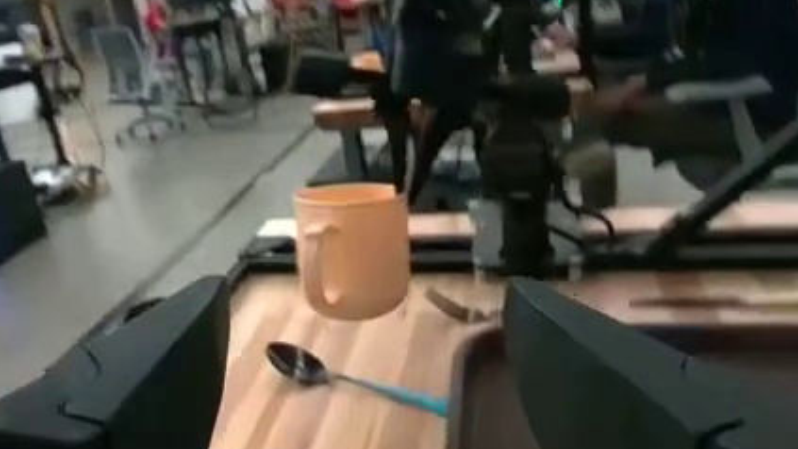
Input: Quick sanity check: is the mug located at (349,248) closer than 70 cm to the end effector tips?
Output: Yes.
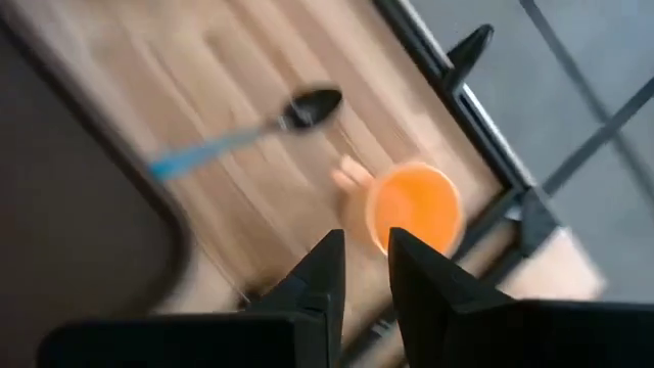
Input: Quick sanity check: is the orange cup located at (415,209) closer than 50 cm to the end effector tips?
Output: Yes.
